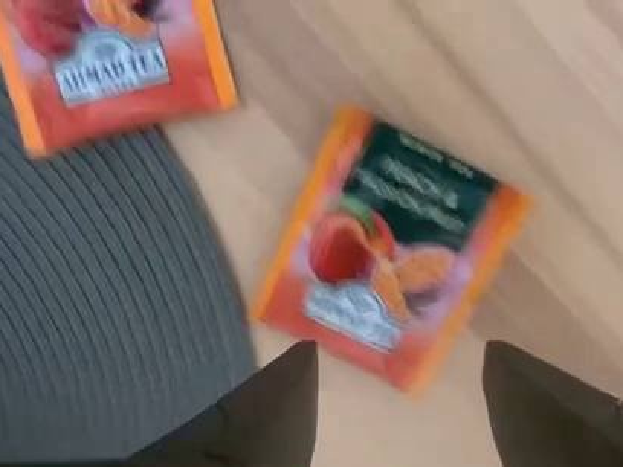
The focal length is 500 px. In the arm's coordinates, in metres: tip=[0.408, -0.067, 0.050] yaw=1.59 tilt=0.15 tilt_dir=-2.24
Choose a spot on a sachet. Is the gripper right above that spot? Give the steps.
Sachet: pixel (387, 251)
Spot straight below the gripper: (410, 294)
Error right in the image ≈ -0.008 m
Error up in the image ≈ 0.014 m
Image right, in the arm's axes = (cos(yaw), sin(yaw)) = (cos(1.59), sin(1.59)) = (-0.019, 1.000)
Image up, in the arm's axes = (-sin(yaw), cos(yaw)) = (-1.000, -0.019)
Move = error right × image right + error up × image up = -0.008 × (-0.019, 1.000) + 0.014 × (-1.000, -0.019) = (-0.014, -0.008) m
New position = tip + move = (0.408, -0.067) + (-0.014, -0.008) = (0.394, -0.075) m
Distance to move = √((-0.014)² + (-0.008)²) = 0.016 m
Lined up (within 0.02 m)? 0.016 < 0.02, so yes
